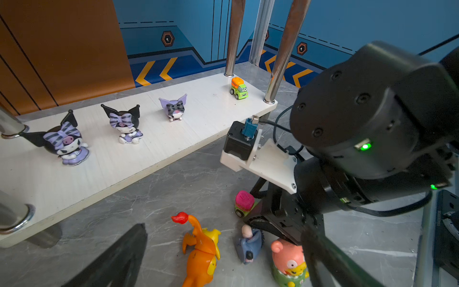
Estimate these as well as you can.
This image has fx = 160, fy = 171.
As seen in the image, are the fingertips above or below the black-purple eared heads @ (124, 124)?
Below.

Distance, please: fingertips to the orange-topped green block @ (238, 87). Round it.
Approximately 35 cm.

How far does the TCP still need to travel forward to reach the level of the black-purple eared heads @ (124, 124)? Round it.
Approximately 17 cm.

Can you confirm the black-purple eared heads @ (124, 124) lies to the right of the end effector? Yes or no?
No.

